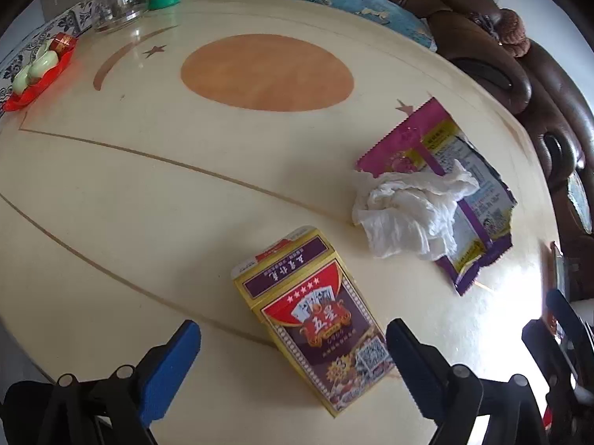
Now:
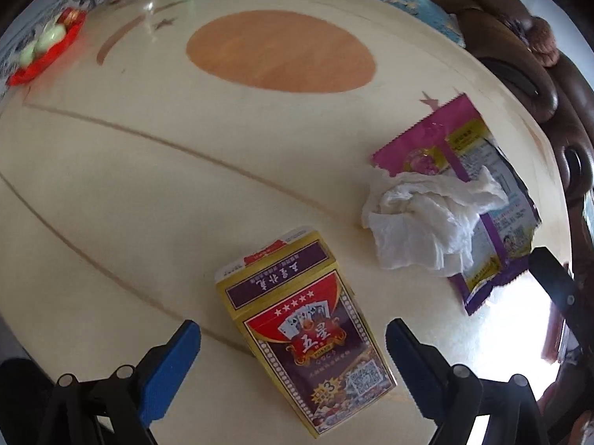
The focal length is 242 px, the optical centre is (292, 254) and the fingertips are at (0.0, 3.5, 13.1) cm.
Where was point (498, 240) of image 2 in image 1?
[478, 224]
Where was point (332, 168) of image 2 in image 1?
[323, 176]
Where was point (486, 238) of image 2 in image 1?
[467, 224]
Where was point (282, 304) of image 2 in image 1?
[293, 291]
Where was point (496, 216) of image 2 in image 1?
[473, 202]
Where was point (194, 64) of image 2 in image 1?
[190, 90]
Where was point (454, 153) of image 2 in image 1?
[429, 152]
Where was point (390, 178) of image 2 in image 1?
[374, 179]
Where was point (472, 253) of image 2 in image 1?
[454, 236]
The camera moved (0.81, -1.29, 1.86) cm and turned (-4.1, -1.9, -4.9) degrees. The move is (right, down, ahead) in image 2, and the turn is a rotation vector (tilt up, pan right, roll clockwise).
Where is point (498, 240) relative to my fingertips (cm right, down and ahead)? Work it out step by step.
Same point in image 1: (478, 224)
Lens distortion: large, but it mostly cancels out here
Corrected for the turn = (478, 224) rotated by (4.1, 1.9, 4.9) degrees = (496, 222)
Parallax in y = 222 - 240 = -18 px
Pixels from centre = 222 - 254 = -32 px
Depth = (focal length * move down - pixels from centre * move ahead) / parallax = (242 * (-1.29) - (-32) * 1.86) / (-18) = (-312.18 - (-59.52)) / (-18) = -252.66 / (-18) = 14.0 cm
Right of the camera: about 16.3 cm
Down from the camera: about -1.2 cm
Offset = (right, down, depth) - fingertips = (16.3, -1.2, 14.0) - (0.0, 3.5, 13.1) = (16.3, -4.7, 0.9) cm
Between the fingers? no
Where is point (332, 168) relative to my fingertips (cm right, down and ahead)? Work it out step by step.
Same point in image 1: (323, 176)
Lens distortion: small
Corrected for the turn = (323, 176) rotated by (4.1, 1.9, 4.9) degrees = (340, 159)
Parallax in y = 159 - 168 = -9 px, too small to triangulate
Depth by eye: about 15.8 cm
Right of the camera: about 2.8 cm
Down from the camera: about -5.9 cm
Offset = (right, down, depth) - fingertips = (2.8, -5.9, 15.8) - (0.0, 3.5, 13.1) = (2.8, -9.4, 2.7) cm
Between the fingers? no
